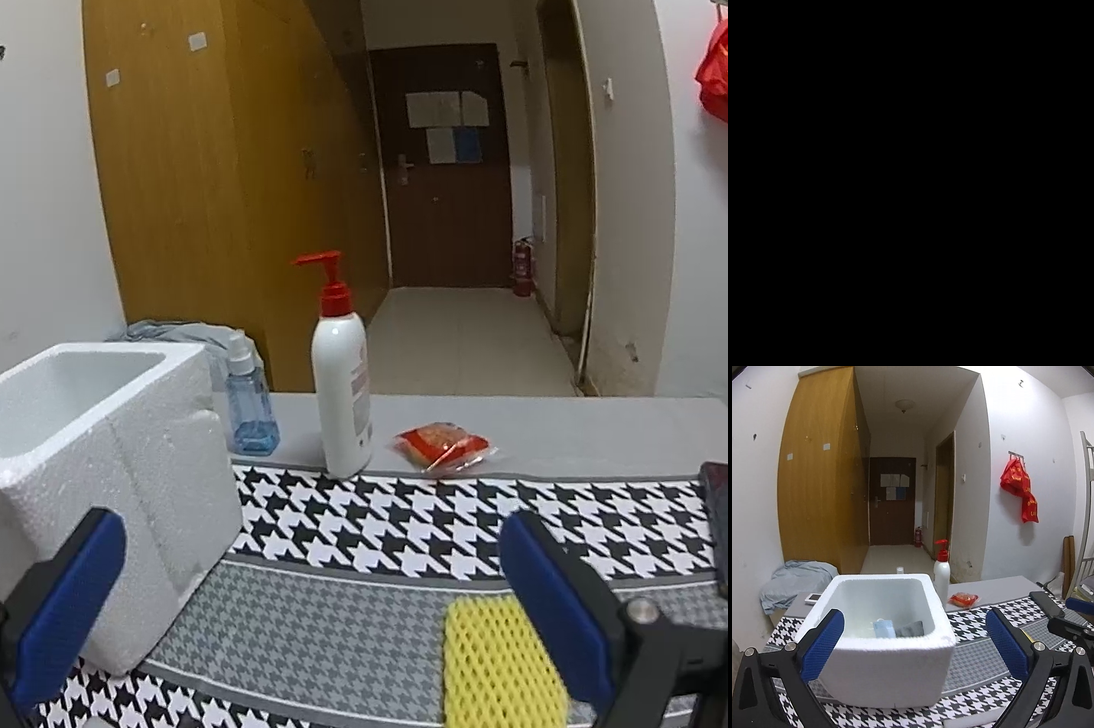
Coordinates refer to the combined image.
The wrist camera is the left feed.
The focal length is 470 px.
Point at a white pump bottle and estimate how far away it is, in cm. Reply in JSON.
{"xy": [341, 386], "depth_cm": 38.6}
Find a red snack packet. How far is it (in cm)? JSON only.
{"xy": [444, 447], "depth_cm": 40.6}
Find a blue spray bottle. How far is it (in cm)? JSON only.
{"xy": [250, 407], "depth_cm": 46.5}
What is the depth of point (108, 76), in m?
1.300
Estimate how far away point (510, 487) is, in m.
0.371
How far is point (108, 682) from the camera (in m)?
0.238
